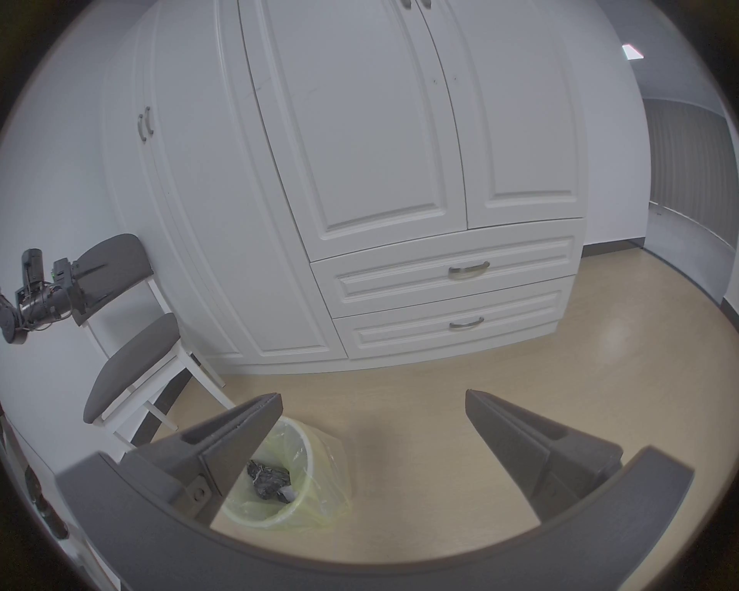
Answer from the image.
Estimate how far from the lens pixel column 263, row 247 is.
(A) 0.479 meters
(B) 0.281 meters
(A)
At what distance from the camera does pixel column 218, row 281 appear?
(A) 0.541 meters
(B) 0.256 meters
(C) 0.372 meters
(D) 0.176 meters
(A)
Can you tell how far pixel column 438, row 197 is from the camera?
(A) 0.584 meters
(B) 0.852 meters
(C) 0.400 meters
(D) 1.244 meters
(C)
